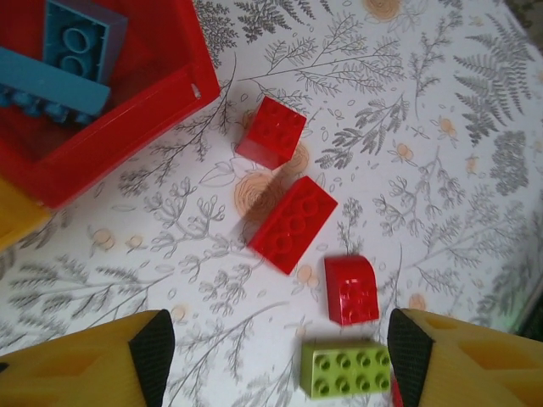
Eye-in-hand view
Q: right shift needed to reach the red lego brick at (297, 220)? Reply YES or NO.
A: YES
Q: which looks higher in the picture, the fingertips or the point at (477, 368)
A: the fingertips
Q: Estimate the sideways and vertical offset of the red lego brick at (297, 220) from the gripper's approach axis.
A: 13 millimeters right, 37 millimeters down
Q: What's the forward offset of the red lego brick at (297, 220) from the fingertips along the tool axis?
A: about 129 millimeters
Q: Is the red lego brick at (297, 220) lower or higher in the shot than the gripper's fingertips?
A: higher
